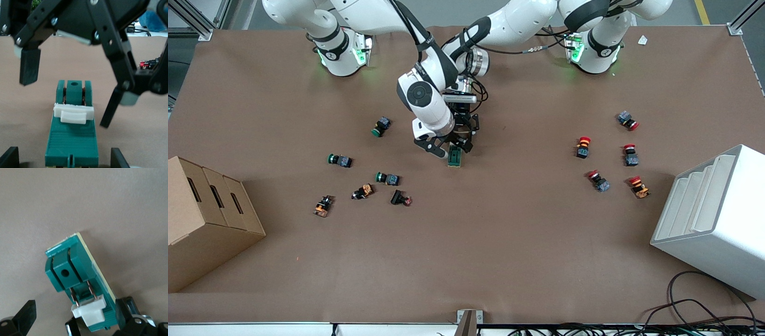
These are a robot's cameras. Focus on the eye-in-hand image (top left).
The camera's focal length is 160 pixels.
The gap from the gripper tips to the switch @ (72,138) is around 1.5 in.
